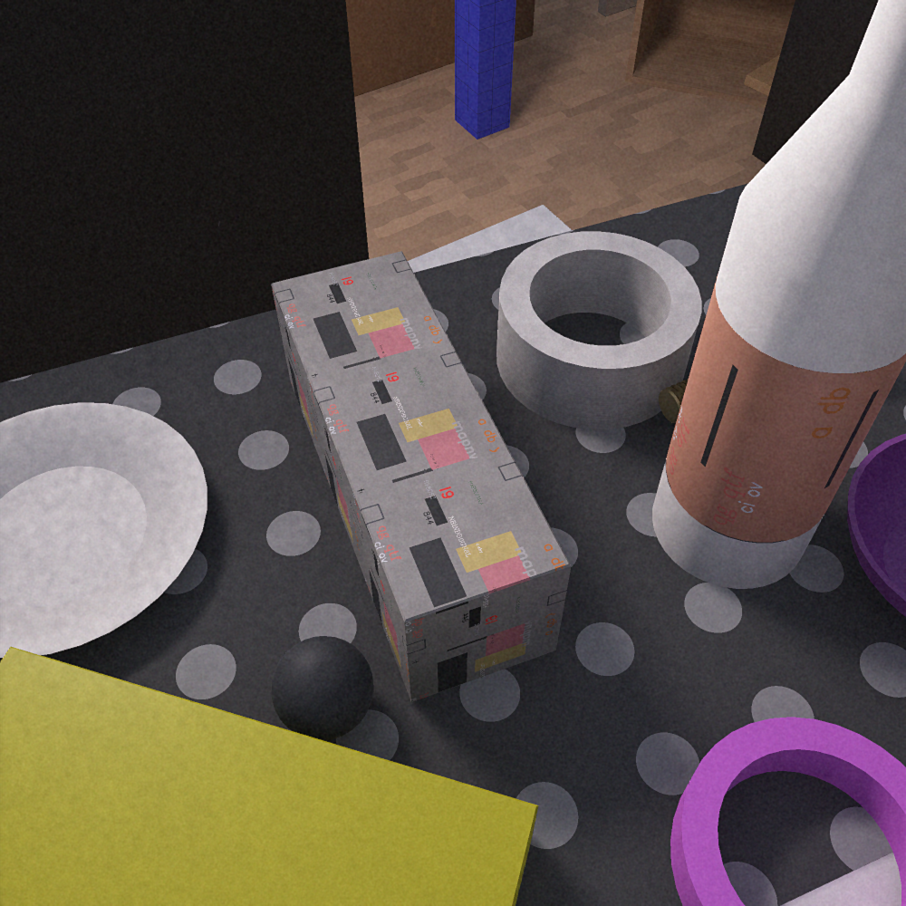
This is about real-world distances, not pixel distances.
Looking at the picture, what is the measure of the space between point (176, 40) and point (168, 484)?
1.381 feet

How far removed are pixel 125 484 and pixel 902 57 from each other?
39.0cm

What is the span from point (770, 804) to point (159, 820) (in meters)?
0.243

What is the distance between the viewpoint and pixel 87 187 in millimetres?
772

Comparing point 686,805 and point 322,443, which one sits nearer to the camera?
point 686,805

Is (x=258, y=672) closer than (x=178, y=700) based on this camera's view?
No

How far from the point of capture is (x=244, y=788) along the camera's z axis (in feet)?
1.181

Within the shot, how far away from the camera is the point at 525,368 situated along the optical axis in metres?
0.507

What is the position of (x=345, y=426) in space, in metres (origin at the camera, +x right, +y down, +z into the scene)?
(-0.047, -0.012, 0.423)

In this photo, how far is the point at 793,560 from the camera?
449 mm

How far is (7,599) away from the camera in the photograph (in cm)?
44.9

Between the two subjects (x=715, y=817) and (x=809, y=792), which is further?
(x=809, y=792)

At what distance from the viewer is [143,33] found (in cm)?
71.4

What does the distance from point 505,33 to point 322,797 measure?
1.947 metres

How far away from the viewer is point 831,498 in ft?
1.371

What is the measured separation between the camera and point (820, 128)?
303 mm

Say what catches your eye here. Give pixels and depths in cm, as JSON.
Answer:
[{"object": "ball", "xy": [322, 688], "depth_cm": 38.2}]

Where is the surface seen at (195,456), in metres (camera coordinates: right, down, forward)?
(-0.131, 0.002, 0.485)
